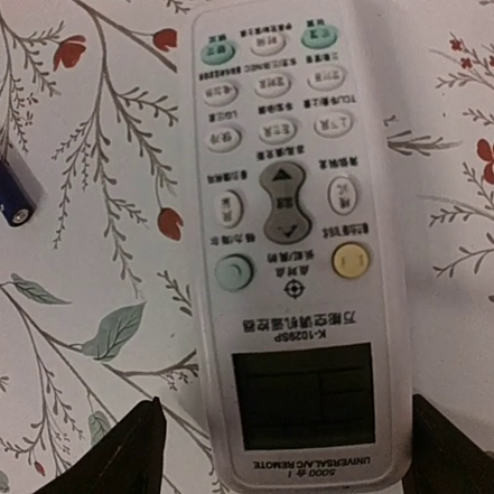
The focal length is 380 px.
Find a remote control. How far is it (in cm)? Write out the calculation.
Position in the image: (290, 236)
Edges: (191, 252), (396, 232)
Size in pixels = sqrt((396 - 191)^2 + (252 - 232)^2) = 206 px
True size ≈ 4.9 cm
Distance from the camera = focal length * true size / size in pixels = 380 * 4.9 / 206 = 9.0 cm
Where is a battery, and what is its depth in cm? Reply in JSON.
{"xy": [2, 182], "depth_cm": 11.0}
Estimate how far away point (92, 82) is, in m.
0.117
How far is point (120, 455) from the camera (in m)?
0.064
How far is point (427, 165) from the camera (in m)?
0.100
